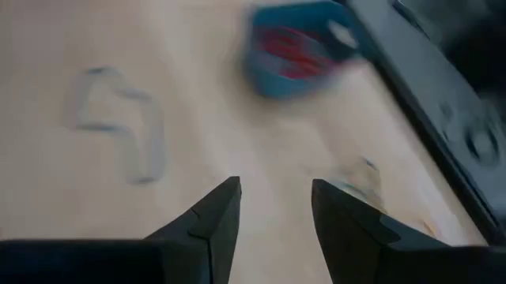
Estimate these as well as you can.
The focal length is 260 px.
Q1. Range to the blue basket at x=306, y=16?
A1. 13.8 inches or so.

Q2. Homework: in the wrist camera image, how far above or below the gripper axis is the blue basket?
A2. Move 3.8 inches up.

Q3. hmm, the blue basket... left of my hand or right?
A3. right

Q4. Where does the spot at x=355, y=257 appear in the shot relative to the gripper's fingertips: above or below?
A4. In the shot, the spot at x=355, y=257 is below the gripper's fingertips.

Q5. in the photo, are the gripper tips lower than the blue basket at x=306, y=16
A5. Yes.

